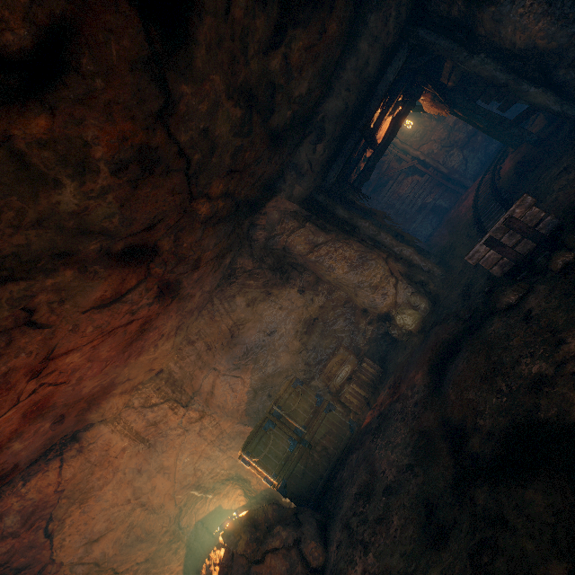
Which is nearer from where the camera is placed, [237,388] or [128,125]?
[128,125]

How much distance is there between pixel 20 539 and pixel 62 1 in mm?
8656

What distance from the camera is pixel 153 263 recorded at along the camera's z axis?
481cm

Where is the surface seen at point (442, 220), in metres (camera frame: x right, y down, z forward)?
(7.74, -3.34, 14.36)

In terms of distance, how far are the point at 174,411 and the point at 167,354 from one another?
6.08ft

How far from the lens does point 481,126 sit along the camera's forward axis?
986cm

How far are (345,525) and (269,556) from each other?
1.45 metres

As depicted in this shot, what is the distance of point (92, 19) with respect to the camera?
2098mm

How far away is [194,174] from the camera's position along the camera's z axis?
425 cm

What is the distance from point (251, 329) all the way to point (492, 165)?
11803 mm

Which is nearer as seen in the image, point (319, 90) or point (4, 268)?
point (4, 268)

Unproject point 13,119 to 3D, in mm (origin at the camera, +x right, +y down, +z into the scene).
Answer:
(-2046, -1253, 2150)

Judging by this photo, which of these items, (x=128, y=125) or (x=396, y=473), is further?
(x=396, y=473)

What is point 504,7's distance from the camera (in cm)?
548

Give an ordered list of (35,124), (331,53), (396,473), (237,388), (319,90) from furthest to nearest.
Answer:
(237,388) → (319,90) → (331,53) → (396,473) → (35,124)

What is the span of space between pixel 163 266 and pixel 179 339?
3.49 meters

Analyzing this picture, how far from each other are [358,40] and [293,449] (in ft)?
29.2

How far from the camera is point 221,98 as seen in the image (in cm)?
386

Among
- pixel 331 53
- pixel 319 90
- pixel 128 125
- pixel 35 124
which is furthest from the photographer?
pixel 319 90

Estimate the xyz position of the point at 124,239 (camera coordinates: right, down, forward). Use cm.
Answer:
(-225, -66, 397)

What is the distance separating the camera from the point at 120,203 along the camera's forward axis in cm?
343

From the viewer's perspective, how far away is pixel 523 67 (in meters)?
6.23

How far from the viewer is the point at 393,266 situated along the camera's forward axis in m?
7.72
